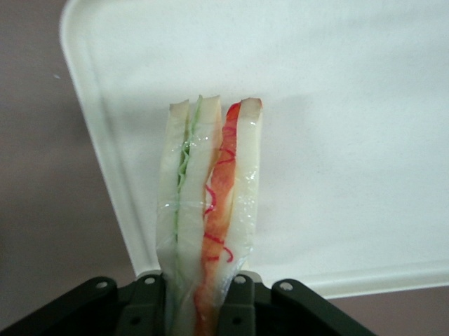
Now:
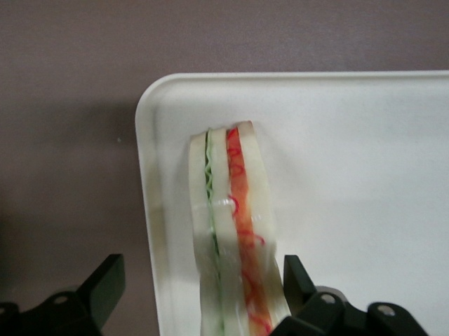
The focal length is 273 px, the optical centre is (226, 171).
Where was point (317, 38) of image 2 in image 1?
out of view
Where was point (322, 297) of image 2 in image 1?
on the gripper
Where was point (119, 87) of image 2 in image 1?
[44, 17]
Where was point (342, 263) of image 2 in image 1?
[320, 192]
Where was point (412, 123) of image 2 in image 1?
[377, 17]
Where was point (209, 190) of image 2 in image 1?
moved
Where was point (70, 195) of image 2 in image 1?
[22, 148]
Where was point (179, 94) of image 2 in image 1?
[109, 17]
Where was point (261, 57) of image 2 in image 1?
out of view
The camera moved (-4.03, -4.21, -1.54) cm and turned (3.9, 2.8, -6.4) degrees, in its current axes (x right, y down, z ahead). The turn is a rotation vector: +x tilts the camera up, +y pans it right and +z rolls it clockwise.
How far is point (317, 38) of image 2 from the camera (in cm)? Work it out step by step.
In image 1: out of view, so can't triangulate
Depth ≈ 18.8 cm
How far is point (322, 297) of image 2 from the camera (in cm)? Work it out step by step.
In image 1: it moves with the camera, so can't triangulate
Depth ≈ 10.5 cm
